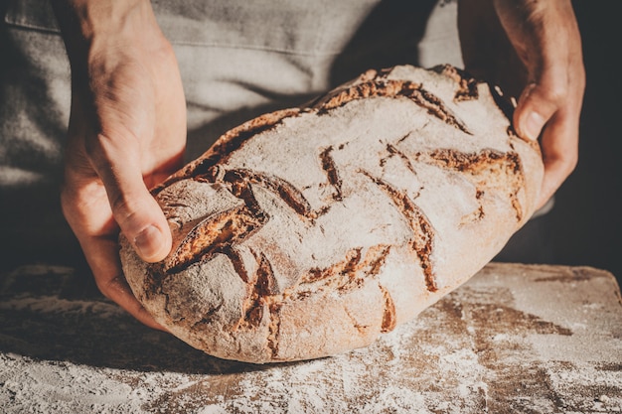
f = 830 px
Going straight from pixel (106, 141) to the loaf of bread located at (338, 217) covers 0.16 m.
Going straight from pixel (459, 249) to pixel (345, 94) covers 0.15 m.
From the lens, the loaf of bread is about 0.56 m away.
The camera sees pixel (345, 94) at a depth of 0.65 m.
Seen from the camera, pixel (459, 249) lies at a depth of 0.59 m.
